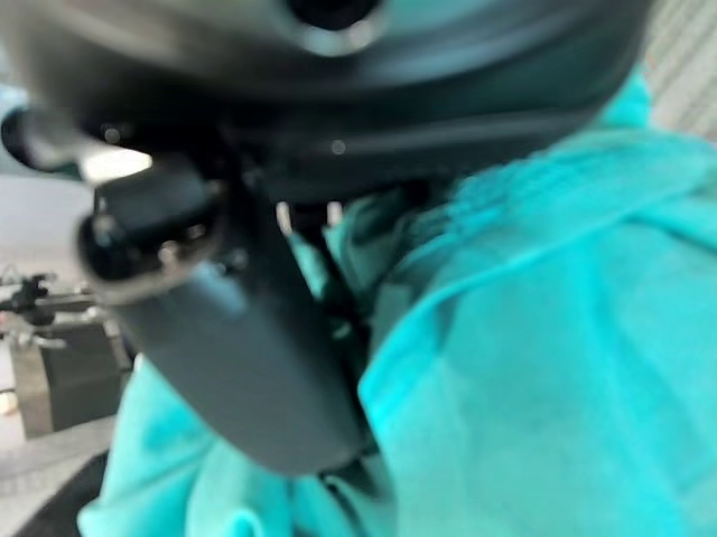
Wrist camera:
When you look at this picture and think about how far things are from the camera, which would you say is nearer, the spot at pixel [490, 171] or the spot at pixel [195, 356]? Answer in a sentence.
For the spot at pixel [490, 171] versus the spot at pixel [195, 356], closer to the camera is the spot at pixel [195, 356].

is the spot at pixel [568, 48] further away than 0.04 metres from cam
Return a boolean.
True

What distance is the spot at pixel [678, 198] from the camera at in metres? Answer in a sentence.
Measured from the camera, the spot at pixel [678, 198] is 0.083 metres away.

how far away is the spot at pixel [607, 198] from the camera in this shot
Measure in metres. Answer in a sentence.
The z-distance from the camera to the spot at pixel [607, 198] is 0.086 metres.

